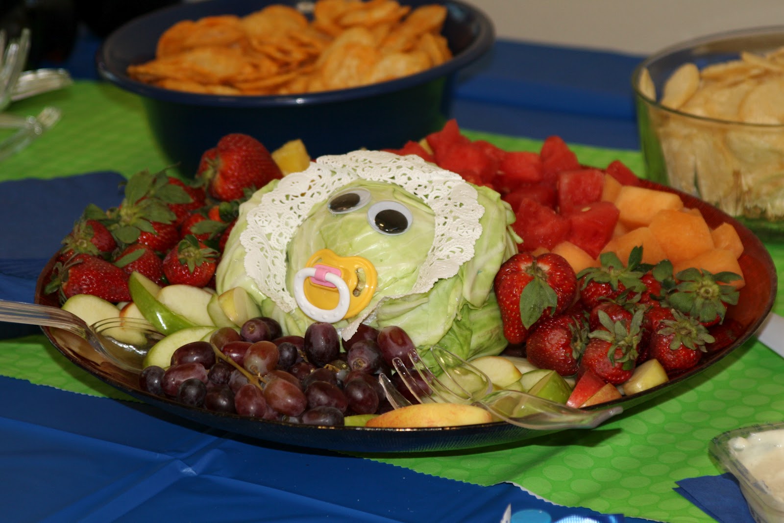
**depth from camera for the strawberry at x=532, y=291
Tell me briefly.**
Close to 0.644 metres.

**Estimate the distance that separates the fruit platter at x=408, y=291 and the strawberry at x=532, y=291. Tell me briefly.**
Roughly 0.066 metres in a straight line.

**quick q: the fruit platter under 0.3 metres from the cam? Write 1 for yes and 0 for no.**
0

